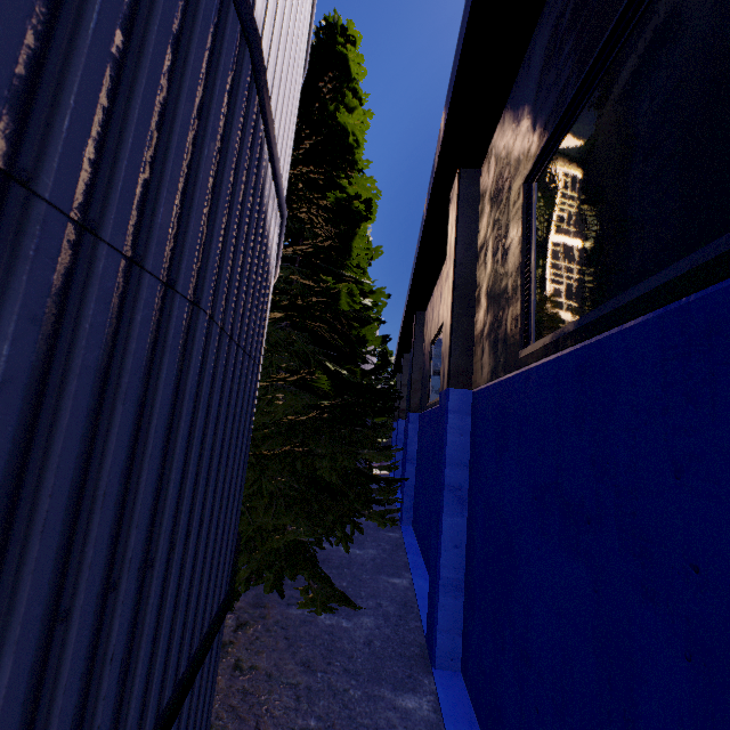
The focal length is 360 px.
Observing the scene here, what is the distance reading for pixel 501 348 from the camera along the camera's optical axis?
18.6 ft

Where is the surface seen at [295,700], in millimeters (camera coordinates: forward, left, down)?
(5500, 1040, 5062)

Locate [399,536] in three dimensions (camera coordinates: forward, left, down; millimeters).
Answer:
(14672, -1398, 6900)

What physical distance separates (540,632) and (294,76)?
570 centimetres

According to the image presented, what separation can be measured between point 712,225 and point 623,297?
26.9 inches

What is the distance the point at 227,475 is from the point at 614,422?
9.24ft

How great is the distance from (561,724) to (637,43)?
231 inches

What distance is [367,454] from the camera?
887cm

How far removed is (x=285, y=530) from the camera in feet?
23.8

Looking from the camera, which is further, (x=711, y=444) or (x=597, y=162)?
(x=597, y=162)

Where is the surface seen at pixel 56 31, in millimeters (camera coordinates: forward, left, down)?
(786, 664, -718)

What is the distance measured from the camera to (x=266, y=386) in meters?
9.00

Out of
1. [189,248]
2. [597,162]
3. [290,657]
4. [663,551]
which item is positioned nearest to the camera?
[189,248]

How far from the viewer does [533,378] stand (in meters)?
4.37

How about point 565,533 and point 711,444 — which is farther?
point 565,533

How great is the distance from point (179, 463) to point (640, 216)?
359 centimetres

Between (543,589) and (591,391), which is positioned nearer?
(591,391)

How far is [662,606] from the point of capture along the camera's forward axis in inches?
86.4

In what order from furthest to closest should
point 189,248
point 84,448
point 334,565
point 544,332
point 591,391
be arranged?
1. point 334,565
2. point 544,332
3. point 591,391
4. point 189,248
5. point 84,448

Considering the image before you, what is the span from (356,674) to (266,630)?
2.11m

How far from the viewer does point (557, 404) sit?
12.2 ft

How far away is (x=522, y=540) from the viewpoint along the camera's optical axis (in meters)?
4.28

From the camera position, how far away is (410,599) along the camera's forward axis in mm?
9211
